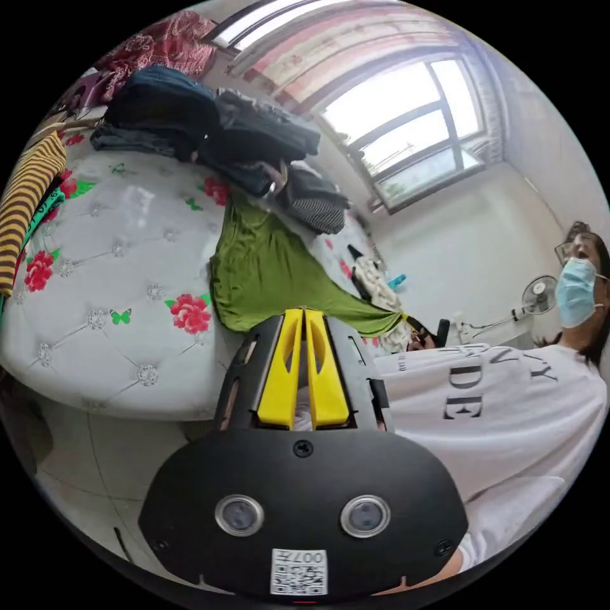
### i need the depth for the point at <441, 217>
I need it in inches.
71.4 in.

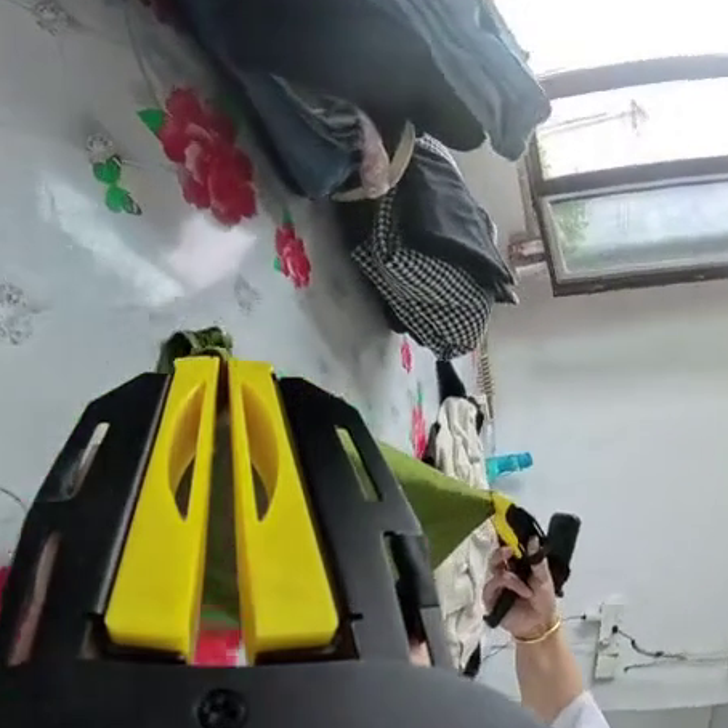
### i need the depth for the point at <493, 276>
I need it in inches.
30.5 in.

